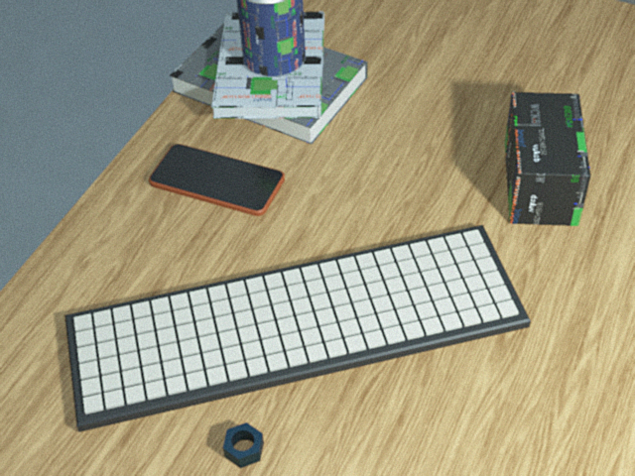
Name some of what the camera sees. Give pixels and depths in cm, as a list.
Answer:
- box (546, 159): 101.6 cm
- phone (217, 179): 110.8 cm

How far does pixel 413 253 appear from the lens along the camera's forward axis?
3.343ft

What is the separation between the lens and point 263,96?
114.6 centimetres

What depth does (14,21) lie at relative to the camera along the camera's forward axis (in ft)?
8.26

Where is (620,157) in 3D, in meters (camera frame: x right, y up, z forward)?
(0.339, 0.090, 1.122)

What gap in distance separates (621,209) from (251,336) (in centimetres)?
42.2

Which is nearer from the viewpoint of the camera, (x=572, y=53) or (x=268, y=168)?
(x=268, y=168)

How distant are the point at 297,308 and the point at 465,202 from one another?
0.24 meters

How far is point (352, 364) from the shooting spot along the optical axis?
0.94 meters

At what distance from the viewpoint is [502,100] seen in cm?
119.1

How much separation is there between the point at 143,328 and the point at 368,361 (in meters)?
0.22

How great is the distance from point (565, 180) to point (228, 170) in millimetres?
365

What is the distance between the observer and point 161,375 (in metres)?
0.93

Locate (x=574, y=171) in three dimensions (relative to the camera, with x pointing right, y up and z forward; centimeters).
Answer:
(25.7, 6.7, 100.4)

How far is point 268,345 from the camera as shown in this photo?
94.7 cm

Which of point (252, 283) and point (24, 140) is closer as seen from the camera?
point (252, 283)

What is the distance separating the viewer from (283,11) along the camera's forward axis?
1.10 meters

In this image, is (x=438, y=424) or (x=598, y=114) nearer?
(x=438, y=424)
